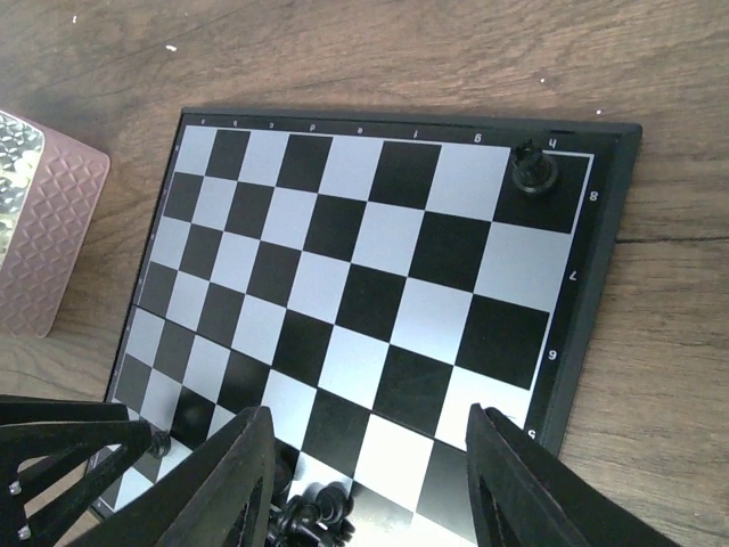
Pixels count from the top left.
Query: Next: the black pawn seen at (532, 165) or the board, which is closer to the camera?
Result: black pawn
